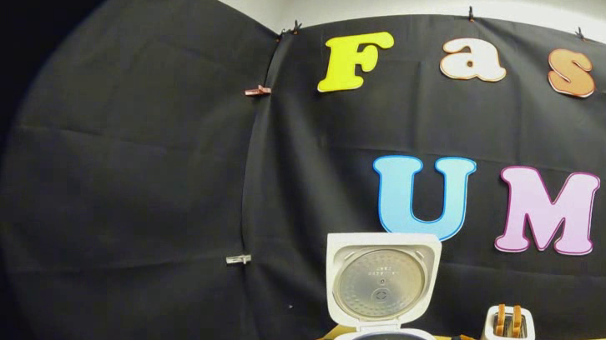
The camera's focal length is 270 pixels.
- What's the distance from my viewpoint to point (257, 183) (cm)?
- 106.1 cm
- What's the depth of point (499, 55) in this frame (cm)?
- 70.9 cm
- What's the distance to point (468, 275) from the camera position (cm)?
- 64.2 cm
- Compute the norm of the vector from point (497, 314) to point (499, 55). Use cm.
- 99.7 cm
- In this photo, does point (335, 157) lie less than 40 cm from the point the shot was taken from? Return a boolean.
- false
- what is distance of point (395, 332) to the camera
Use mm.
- 451 mm
